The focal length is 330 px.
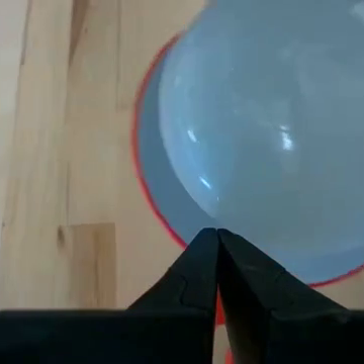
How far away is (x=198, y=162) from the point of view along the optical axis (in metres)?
0.11

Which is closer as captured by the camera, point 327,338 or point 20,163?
point 327,338

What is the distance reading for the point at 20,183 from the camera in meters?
0.28

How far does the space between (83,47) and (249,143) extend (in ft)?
0.87

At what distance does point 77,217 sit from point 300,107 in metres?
0.21

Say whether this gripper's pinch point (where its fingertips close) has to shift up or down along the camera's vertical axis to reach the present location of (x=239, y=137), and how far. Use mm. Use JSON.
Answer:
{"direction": "up", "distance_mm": 35}

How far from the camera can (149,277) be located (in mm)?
248

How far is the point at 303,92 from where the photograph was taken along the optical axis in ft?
0.35

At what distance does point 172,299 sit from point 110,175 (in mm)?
224

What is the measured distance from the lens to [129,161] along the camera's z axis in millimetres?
278

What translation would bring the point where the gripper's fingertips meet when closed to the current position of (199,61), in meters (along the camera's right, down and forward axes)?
(-0.006, -0.061, 0.003)

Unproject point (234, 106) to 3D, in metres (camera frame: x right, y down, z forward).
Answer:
(0.017, -0.025, 0.109)

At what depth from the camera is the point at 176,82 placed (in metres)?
0.11

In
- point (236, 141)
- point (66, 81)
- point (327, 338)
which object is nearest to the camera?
point (327, 338)

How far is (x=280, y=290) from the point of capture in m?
0.06

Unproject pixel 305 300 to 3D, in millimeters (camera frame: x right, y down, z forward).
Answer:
(23, 22, 60)

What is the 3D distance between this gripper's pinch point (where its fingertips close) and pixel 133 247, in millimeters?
158

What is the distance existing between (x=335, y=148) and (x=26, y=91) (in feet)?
0.94

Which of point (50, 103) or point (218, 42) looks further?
point (50, 103)

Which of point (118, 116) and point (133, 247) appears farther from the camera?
point (118, 116)

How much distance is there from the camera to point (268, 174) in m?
0.11

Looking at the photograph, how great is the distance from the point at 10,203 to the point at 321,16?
0.851 ft

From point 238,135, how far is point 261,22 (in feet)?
0.14

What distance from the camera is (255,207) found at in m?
0.11

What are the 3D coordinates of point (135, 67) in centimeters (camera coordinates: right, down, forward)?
(-4.3, -10.7, 30.6)

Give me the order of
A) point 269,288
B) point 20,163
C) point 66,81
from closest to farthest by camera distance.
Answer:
point 269,288 → point 20,163 → point 66,81

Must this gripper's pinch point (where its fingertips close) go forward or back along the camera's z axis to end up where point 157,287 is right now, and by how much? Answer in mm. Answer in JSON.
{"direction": "back", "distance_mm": 44}
